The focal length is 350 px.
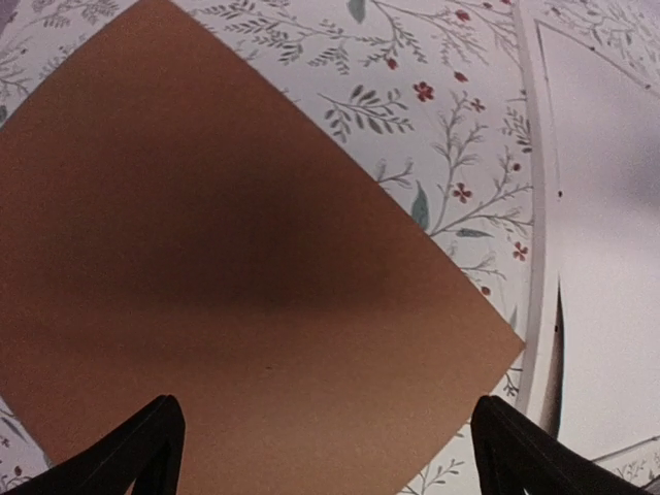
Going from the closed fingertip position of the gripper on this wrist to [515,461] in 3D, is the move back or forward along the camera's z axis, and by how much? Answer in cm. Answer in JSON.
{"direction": "back", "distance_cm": 2.6}

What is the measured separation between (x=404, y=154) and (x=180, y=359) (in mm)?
192

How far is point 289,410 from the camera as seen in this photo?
19.4cm

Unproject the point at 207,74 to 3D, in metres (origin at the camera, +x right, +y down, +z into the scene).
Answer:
(-0.082, -0.115, 0.213)

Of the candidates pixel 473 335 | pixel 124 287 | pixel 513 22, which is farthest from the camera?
pixel 513 22

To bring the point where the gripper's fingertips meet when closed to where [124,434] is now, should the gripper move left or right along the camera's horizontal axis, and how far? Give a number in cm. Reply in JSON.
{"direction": "left", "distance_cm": 4.9}

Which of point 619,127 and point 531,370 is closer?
point 531,370

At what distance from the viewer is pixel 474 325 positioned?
0.707 ft

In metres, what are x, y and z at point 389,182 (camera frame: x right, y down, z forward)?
(0.040, -0.039, 0.221)

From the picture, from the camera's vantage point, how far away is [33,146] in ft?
0.623

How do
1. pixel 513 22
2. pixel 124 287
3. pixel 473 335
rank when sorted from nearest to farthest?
pixel 124 287
pixel 473 335
pixel 513 22

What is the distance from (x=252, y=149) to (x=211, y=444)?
0.613ft

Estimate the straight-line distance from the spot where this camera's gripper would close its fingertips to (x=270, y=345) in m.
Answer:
0.110

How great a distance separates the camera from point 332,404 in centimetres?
19.8

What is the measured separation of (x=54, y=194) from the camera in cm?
18.9

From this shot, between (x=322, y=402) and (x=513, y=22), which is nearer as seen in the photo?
(x=322, y=402)

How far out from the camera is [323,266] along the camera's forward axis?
208mm

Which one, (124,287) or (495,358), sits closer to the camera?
(124,287)

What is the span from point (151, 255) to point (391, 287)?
0.148m

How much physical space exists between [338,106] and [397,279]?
12.0cm

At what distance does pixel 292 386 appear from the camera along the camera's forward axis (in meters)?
0.196

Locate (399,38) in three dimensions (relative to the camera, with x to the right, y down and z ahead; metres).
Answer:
(0.056, -0.158, 0.238)

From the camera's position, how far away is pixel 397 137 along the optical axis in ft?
0.741

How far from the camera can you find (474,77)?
0.243 meters

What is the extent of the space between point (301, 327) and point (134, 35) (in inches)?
9.75

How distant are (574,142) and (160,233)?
335 mm

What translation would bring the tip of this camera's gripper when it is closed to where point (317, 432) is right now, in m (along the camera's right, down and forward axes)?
(-0.006, 0.065, 0.101)
